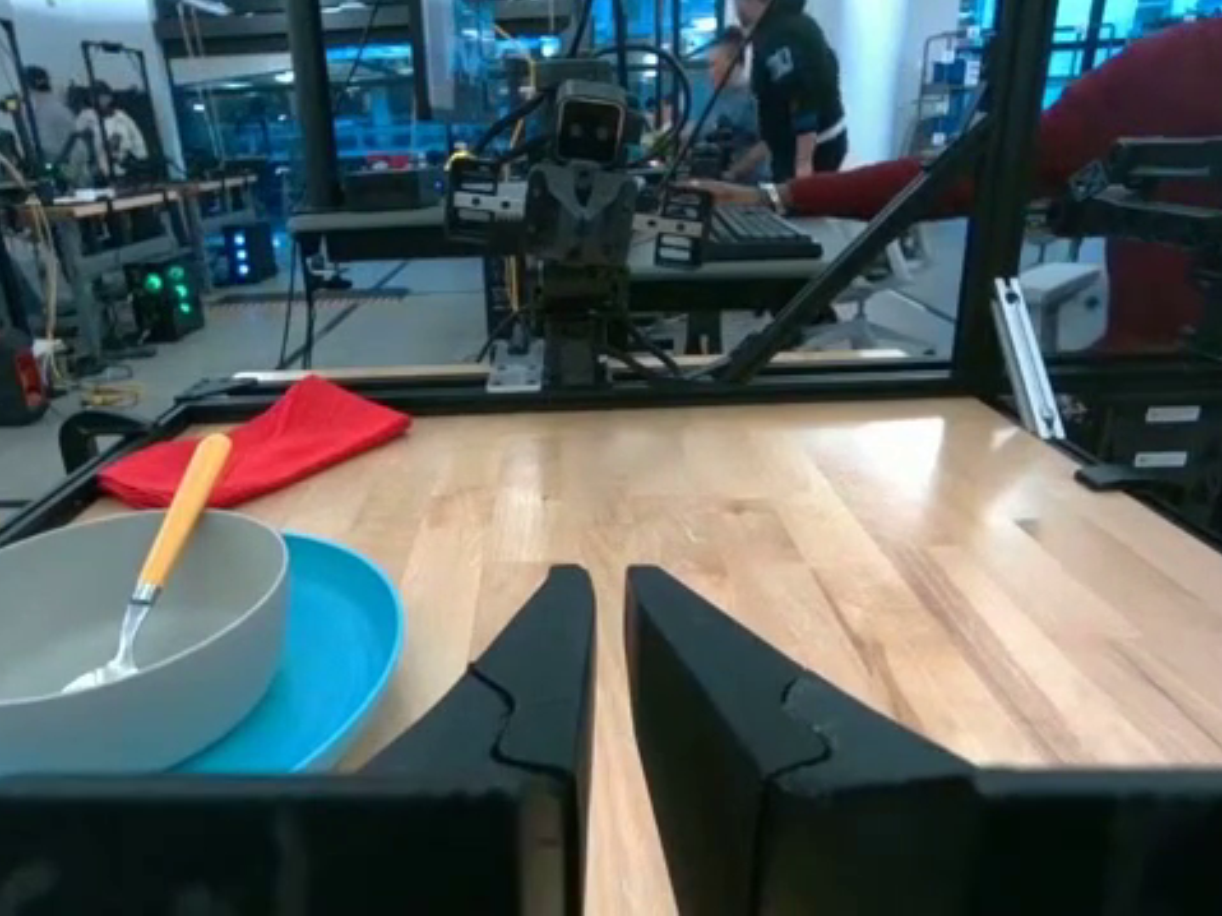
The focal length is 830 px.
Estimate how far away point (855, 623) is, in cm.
42.4
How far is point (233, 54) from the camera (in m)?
4.714
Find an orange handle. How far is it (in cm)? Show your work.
Pixel: (210, 455)
Opposite edges: (148, 582), (221, 435)
Span in the image = √((221 − 148)² + (582 − 435)²) = 164 px
Actual span ≈ 8.8 cm
Distance = focal length × actual span / span in the image = 830 × 8.8 / 164 = 44.5 cm
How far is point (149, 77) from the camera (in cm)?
467.9
